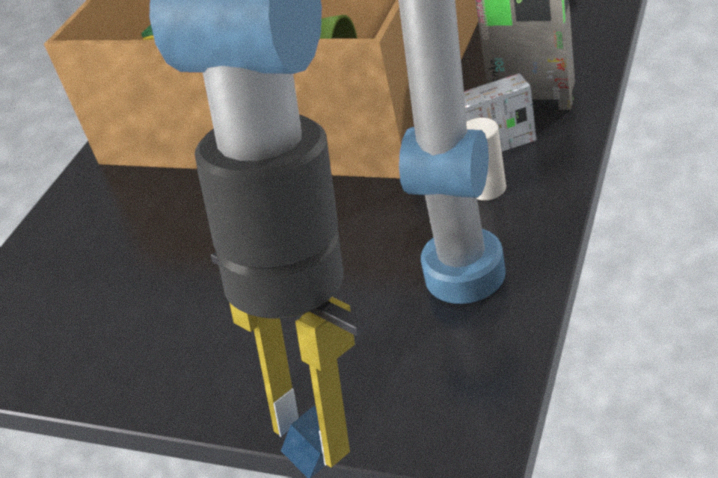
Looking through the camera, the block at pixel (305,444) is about 637 mm away.
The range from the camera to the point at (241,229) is 522 mm.
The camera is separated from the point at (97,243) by 1121 mm.
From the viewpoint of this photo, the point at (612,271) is 2093 mm away.
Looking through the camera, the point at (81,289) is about 1066 mm away.
